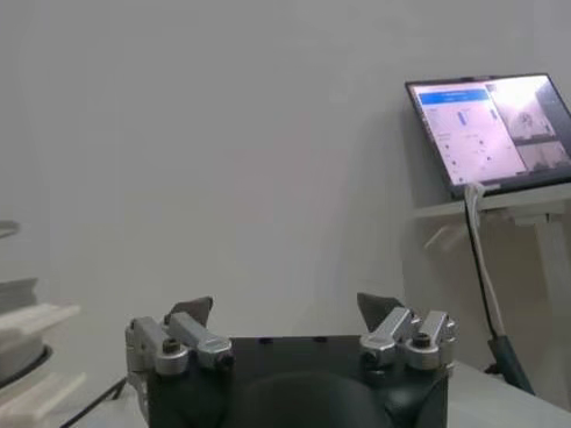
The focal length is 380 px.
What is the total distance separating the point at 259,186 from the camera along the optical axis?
0.682 meters

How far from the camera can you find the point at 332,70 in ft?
2.397

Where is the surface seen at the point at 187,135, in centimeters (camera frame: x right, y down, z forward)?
(-16.8, -13.5, 65.6)

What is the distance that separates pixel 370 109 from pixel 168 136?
381mm

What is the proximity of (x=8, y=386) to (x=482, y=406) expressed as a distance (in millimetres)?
440

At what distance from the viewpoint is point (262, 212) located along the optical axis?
2.232ft

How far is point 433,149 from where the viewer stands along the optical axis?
0.685m

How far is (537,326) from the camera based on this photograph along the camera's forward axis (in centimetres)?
73.8

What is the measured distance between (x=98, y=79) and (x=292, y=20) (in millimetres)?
363

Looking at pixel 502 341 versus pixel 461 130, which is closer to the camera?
pixel 502 341

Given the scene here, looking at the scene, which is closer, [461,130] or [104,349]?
[104,349]

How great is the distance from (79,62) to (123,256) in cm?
32.6

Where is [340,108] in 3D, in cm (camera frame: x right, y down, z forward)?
(10.3, -19.8, 72.9)

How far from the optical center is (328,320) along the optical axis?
697mm

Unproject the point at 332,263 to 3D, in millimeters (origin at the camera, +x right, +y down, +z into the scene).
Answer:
(85, 91, 705)

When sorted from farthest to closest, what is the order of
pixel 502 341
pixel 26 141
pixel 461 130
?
pixel 461 130 > pixel 26 141 > pixel 502 341

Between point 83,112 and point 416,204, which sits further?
point 416,204

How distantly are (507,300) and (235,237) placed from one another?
53.1 centimetres

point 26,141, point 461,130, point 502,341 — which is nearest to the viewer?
point 502,341

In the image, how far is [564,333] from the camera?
0.541 m

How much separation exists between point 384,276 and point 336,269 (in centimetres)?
9.7

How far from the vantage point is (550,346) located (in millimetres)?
736

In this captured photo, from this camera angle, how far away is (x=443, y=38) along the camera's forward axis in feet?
2.601
